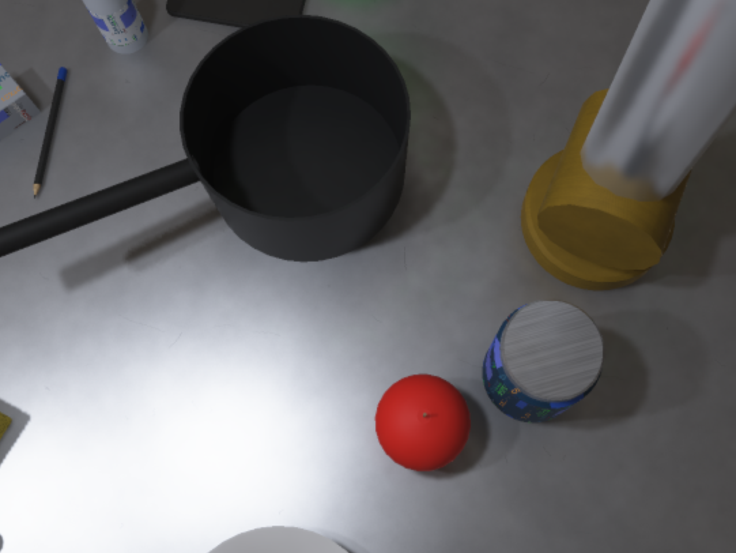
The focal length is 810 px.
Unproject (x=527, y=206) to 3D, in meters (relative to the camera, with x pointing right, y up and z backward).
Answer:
(0.150, 0.066, -0.757)

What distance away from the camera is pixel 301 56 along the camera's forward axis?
30.94 inches

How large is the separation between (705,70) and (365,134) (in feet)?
1.346

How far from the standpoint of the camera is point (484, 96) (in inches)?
32.68

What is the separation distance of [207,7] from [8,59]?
214mm

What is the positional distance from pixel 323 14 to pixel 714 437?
577 millimetres

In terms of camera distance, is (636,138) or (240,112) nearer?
(636,138)

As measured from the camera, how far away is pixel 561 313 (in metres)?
0.640

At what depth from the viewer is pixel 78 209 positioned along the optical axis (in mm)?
659

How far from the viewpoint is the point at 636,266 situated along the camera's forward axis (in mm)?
691

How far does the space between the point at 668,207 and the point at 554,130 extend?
0.202m

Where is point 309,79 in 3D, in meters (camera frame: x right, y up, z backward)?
(-0.059, 0.200, -0.824)

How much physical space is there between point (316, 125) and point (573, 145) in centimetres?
27.1

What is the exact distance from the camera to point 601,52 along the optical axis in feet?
2.763

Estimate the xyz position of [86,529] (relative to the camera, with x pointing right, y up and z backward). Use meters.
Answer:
(-0.245, -0.220, -0.712)

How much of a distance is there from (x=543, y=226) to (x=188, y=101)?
330mm

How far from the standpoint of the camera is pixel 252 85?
2.637ft

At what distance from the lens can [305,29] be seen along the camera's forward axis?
0.745 m

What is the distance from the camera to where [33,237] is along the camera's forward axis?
0.650 m
